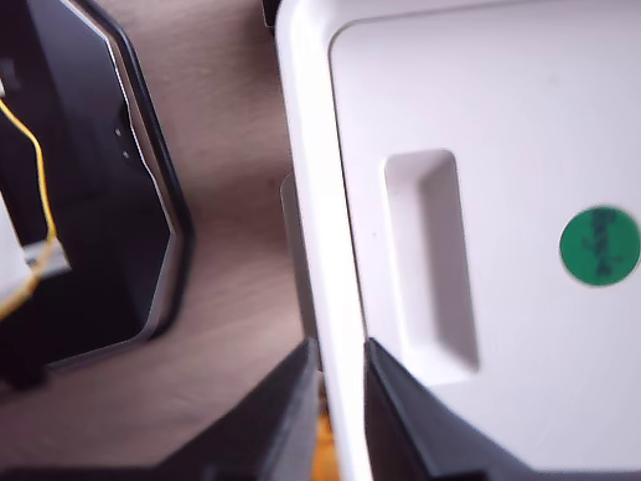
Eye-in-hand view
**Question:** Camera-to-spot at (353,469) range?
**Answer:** 23.9 cm

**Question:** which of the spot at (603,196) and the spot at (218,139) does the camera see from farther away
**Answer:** The spot at (218,139)

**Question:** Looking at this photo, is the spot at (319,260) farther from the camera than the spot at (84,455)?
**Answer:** No

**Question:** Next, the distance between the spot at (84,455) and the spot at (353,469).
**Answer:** 88.8 cm

